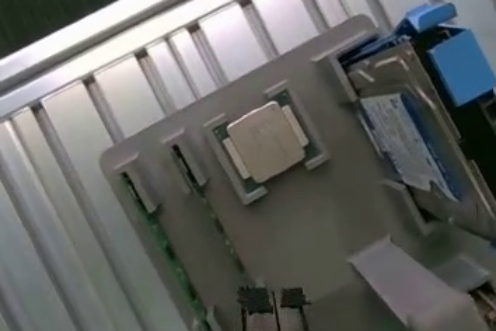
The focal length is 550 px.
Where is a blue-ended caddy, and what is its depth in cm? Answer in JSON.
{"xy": [491, 143], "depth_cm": 22.6}
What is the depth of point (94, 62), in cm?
37.7
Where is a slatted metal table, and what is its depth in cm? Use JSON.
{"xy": [10, 191], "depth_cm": 37.5}
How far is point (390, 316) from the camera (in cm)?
36.9
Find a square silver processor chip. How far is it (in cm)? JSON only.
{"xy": [264, 138], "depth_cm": 35.7}
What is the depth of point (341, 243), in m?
0.370
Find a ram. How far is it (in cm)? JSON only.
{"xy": [164, 250], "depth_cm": 34.7}
